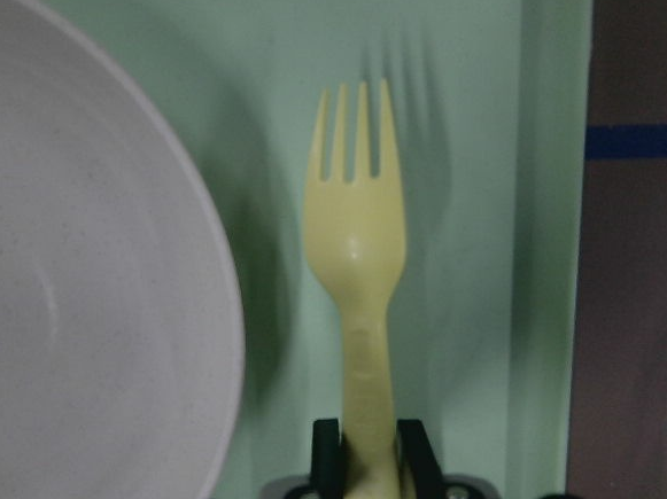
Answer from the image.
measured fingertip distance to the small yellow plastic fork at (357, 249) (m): 0.06
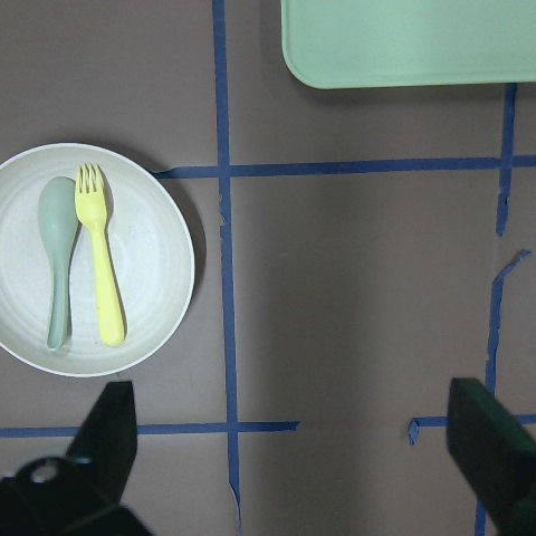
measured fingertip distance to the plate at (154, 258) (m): 0.32
